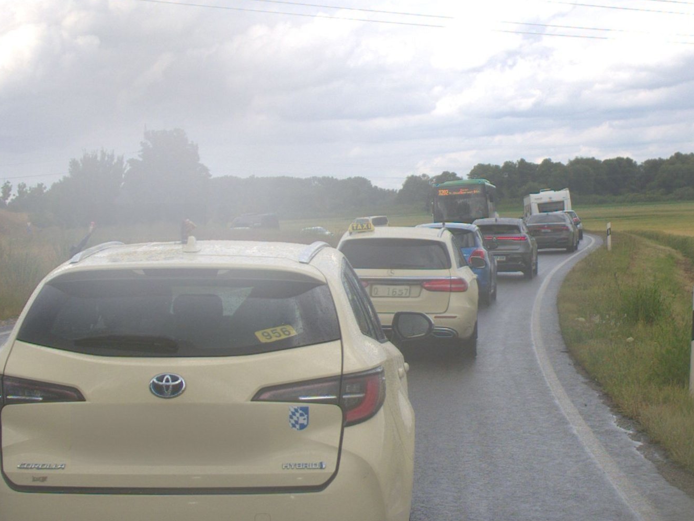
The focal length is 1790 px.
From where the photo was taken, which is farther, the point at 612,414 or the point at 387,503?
the point at 612,414

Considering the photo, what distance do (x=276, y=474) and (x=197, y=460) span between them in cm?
30

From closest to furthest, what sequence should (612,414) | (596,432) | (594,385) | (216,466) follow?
(216,466)
(596,432)
(612,414)
(594,385)

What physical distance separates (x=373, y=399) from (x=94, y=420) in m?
0.98

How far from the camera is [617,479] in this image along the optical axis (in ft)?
35.1

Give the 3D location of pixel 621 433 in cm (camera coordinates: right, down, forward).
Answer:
(205, 128, 1334)

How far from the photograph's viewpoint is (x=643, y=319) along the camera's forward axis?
2570cm

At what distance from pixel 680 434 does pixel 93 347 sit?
6873mm

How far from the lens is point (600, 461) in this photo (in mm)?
11725

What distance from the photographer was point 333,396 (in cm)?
632

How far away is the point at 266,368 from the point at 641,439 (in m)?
6.92

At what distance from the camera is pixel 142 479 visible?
6.20 m

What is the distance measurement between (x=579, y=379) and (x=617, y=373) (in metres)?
0.74

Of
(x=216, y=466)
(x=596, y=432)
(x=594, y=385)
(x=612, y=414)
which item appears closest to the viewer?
(x=216, y=466)

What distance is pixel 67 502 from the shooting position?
6.20 m

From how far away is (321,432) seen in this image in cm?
624

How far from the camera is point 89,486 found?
618 centimetres

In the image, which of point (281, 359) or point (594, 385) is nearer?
point (281, 359)

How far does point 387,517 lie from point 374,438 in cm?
29

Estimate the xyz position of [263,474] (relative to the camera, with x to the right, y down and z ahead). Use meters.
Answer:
(-0.29, 0.73, 6.18)

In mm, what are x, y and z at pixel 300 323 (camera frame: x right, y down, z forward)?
(-181, 248, 7077)

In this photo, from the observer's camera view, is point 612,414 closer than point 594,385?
Yes

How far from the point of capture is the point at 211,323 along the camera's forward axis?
6.88m
